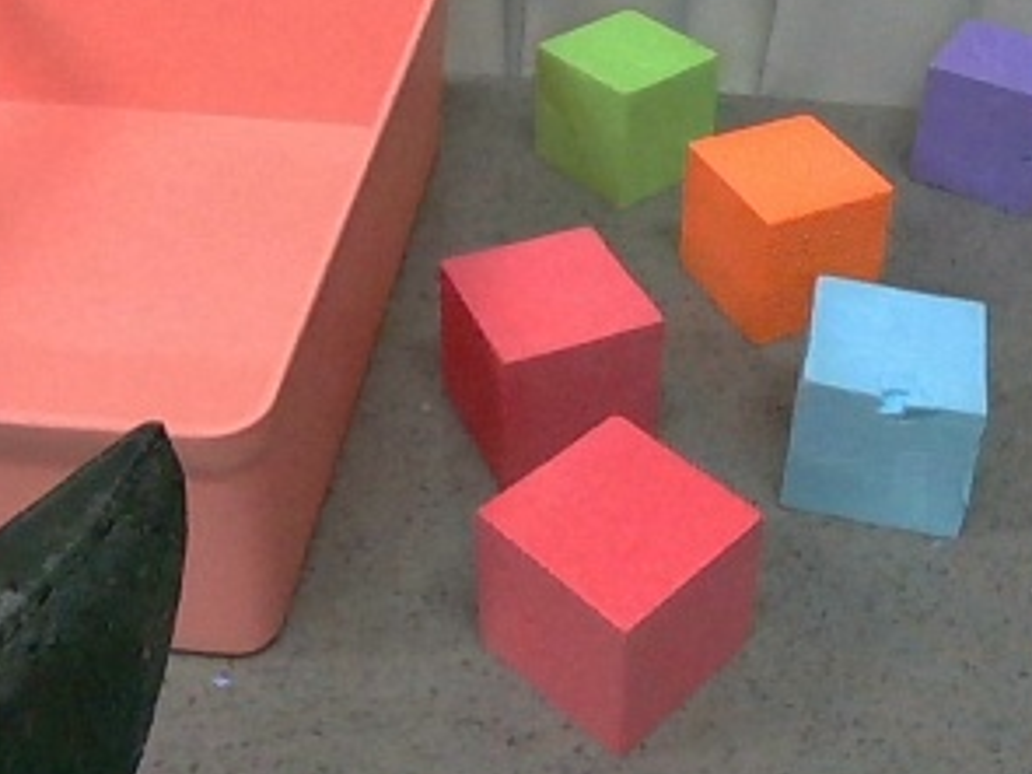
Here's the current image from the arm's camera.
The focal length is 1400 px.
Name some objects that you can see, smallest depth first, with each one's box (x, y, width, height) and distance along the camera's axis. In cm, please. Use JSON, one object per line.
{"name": "pink cube", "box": [476, 417, 287, 336], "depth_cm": 38.0}
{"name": "blue cube", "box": [780, 277, 207, 259], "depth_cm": 45.1}
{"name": "red cube", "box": [441, 228, 224, 259], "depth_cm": 46.1}
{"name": "orange cube", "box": [682, 116, 214, 227], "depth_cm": 53.0}
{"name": "green cube", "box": [535, 11, 182, 196], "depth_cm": 60.3}

